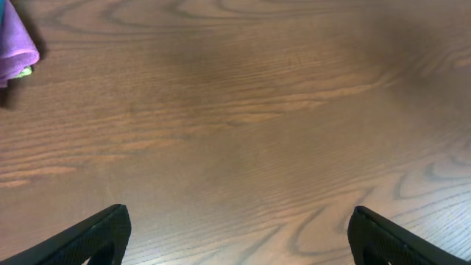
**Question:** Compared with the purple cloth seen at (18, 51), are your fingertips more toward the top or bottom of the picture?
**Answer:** Bottom.

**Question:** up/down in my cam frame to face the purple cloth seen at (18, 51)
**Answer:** up

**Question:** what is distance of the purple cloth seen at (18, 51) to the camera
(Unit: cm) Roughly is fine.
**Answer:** 33

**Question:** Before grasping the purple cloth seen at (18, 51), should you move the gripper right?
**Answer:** No.

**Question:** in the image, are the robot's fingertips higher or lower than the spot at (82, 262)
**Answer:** Higher.

